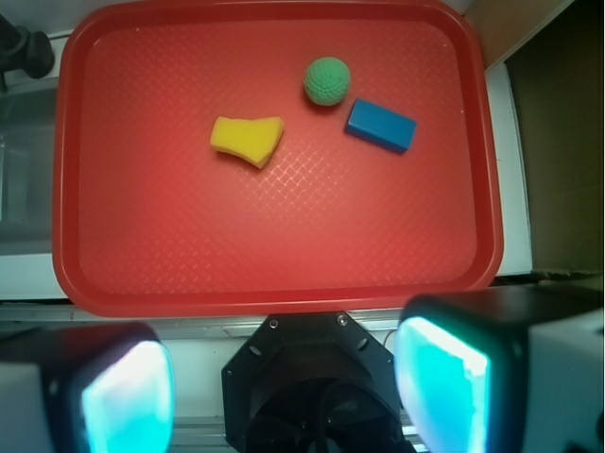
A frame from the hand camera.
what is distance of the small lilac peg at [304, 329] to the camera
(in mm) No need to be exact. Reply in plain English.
I don't see any small lilac peg in this image.
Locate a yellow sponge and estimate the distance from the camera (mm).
[247, 139], 269 mm
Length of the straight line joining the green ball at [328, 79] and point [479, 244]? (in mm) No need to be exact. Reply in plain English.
Approximately 210 mm.
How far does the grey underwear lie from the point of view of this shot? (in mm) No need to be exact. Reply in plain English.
I don't see the grey underwear anywhere in the frame.
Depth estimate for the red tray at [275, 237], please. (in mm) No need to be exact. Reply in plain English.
294 mm, roughly.
